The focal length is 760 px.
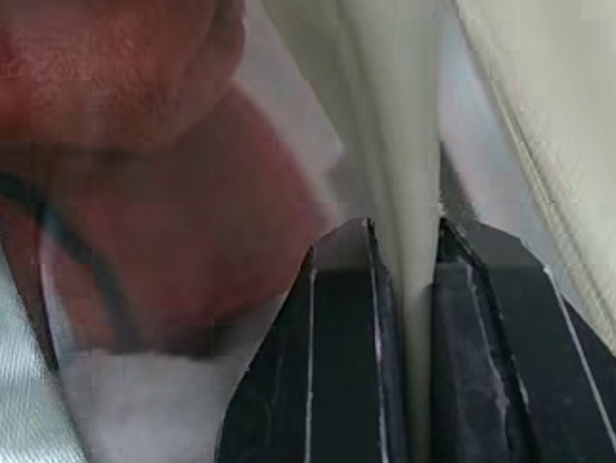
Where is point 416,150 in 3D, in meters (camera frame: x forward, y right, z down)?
(0.073, 0.011, -0.008)

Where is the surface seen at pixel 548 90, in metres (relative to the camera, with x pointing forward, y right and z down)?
(0.110, 0.036, -0.021)

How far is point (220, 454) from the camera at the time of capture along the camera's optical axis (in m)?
0.06

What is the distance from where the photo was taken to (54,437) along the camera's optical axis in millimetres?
116

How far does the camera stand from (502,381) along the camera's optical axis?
66 millimetres

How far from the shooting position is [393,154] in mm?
74

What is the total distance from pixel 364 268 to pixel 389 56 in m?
0.02

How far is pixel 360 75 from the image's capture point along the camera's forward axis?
7.3 cm

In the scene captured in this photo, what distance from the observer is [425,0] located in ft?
0.24

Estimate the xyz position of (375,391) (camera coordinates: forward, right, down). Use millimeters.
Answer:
(64, 6, 13)

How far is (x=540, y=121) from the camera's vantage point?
0.11 m

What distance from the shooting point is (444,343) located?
0.07m

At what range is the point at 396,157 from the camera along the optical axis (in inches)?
2.89
